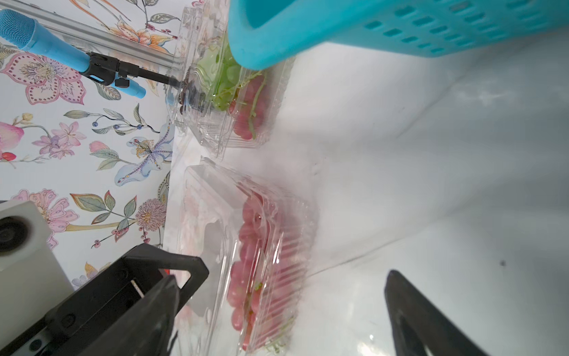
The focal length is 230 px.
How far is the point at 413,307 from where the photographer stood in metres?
0.085

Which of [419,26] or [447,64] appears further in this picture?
[447,64]

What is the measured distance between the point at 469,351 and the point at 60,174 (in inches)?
31.11

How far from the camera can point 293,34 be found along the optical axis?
0.223 feet

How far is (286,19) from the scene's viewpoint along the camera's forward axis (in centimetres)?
6.9

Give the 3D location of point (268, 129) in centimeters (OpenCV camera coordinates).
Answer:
(-1.9, -5.3, 25.7)

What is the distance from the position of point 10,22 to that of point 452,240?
1.868 ft

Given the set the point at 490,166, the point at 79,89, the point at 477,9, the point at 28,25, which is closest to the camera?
the point at 477,9

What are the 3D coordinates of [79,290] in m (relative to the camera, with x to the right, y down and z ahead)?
(-0.140, 0.071, 0.157)

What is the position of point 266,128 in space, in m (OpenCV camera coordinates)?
(-0.021, -0.053, 0.255)

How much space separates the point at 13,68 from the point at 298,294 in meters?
0.784

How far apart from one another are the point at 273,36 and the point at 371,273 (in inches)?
5.55

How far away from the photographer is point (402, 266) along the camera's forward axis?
137 millimetres

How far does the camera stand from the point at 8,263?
130 mm

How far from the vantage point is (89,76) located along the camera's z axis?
422 mm

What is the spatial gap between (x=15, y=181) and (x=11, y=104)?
0.547 feet

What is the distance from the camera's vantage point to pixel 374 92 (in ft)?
0.514

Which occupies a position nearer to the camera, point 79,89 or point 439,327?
point 439,327

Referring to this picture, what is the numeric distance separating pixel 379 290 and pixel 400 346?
6.0cm

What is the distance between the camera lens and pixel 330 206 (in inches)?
7.14

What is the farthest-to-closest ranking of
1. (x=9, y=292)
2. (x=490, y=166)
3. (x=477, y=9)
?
(x=9, y=292)
(x=490, y=166)
(x=477, y=9)

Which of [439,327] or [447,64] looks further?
[447,64]

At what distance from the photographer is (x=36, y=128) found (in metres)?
0.529
